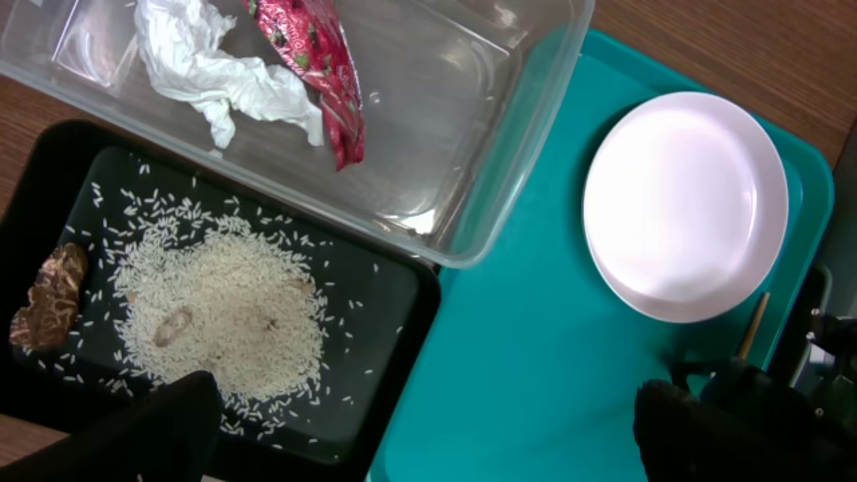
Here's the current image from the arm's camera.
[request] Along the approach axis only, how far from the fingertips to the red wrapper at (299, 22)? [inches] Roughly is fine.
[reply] That'd be 10 in.
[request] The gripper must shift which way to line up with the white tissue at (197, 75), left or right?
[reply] Left, no doubt.
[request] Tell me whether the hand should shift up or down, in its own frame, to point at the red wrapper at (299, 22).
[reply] Shift up.
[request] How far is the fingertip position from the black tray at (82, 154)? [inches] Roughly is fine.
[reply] Distance is 13 in.
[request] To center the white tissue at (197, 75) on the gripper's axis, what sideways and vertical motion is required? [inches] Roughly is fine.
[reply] It's 6 in left and 2 in up.
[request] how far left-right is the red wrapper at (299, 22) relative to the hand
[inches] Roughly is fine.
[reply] 3 in left.
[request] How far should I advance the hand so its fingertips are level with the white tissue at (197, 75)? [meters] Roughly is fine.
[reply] Around 0.21 m forward.
